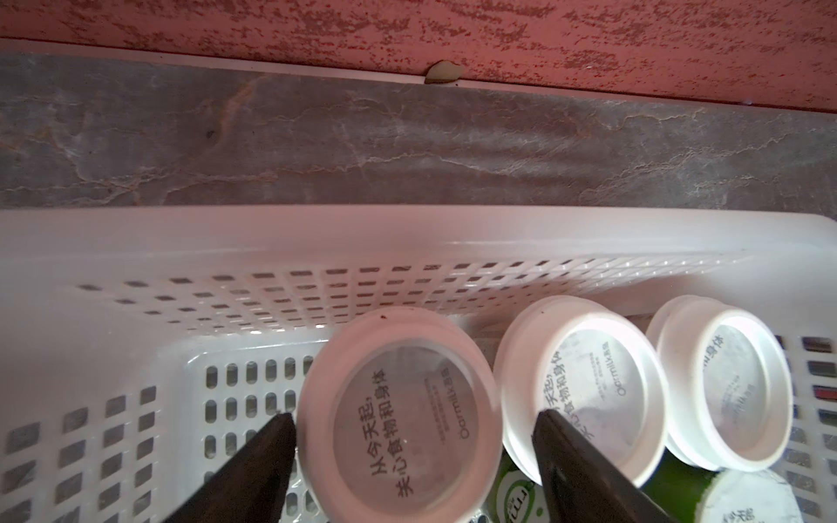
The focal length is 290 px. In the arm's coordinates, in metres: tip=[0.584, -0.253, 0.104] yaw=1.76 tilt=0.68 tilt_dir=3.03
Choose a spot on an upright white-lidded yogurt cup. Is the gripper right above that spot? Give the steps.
Upright white-lidded yogurt cup: pixel (402, 416)
Where the gripper would land: (414, 423)
Offset right in the image ~ -0.005 m
Offset up in the image ~ 0.002 m
Image right, in the arm's axes = (cos(yaw), sin(yaw)) = (cos(1.76), sin(1.76)) = (-0.188, 0.982)
Image up, in the arm's axes = (-sin(yaw), cos(yaw)) = (-0.982, -0.188)
Move = offset right * image right + offset up * image up = -0.005 * (-0.188, 0.982) + 0.002 * (-0.982, -0.188) = (-0.001, -0.005) m
Target = tip + move = (0.584, -0.253) + (-0.001, -0.005) = (0.583, -0.258) m
Length of the move = sqrt((-0.001)**2 + (-0.005)**2) = 0.005 m
Lined up (within 0.02 m)? 0.005 < 0.02, so yes
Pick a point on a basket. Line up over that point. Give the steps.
Basket: pixel (408, 236)
Where the gripper would land: (414, 423)
Offset right in the image ~ -0.007 m
Offset up in the image ~ 0.053 m
Image right, in the arm's axes = (cos(yaw), sin(yaw)) = (cos(1.76), sin(1.76)) = (-0.188, 0.982)
Image up, in the arm's axes = (-sin(yaw), cos(yaw)) = (-0.982, -0.188)
Move = offset right * image right + offset up * image up = -0.007 * (-0.188, 0.982) + 0.053 * (-0.982, -0.188) = (-0.051, -0.017) m
Target = tip + move = (0.584, -0.253) + (-0.051, -0.017) = (0.533, -0.270) m
Length of the move = sqrt((-0.051)**2 + (-0.017)**2) = 0.054 m
Lined up already (within 0.02 m)? 0.054 >= 0.02, so no
